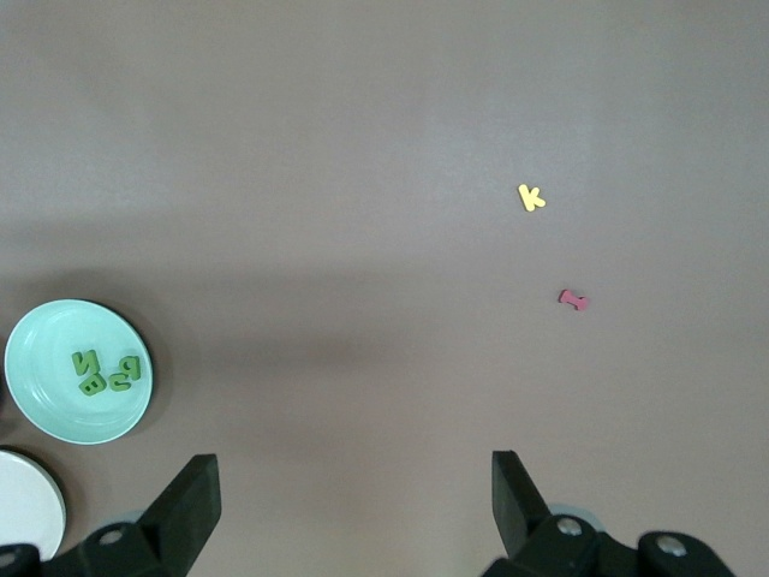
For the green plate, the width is 0.202m.
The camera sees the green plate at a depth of 0.621m.
